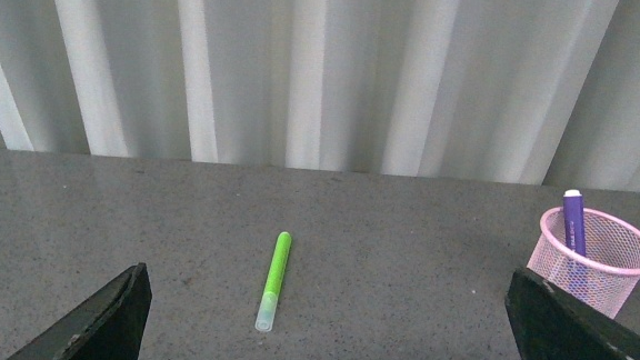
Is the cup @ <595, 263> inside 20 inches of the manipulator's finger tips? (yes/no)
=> yes
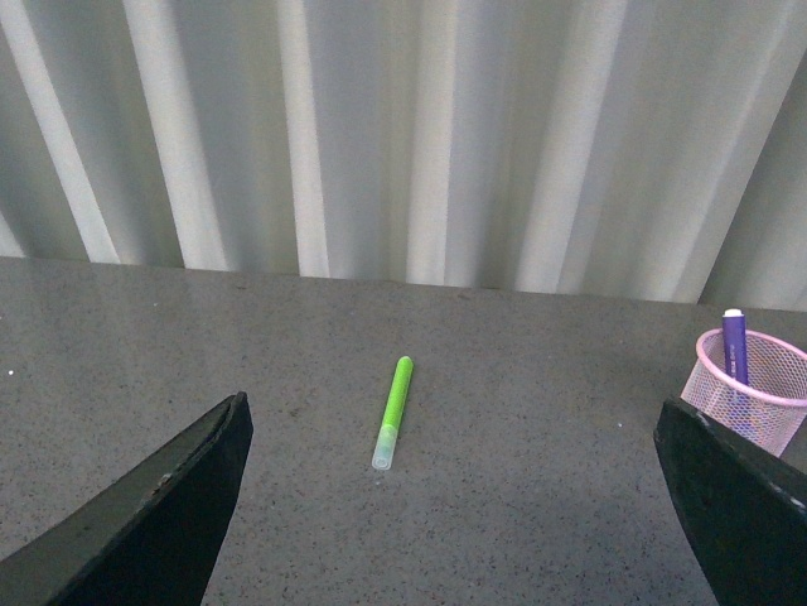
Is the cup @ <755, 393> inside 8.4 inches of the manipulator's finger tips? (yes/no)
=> no
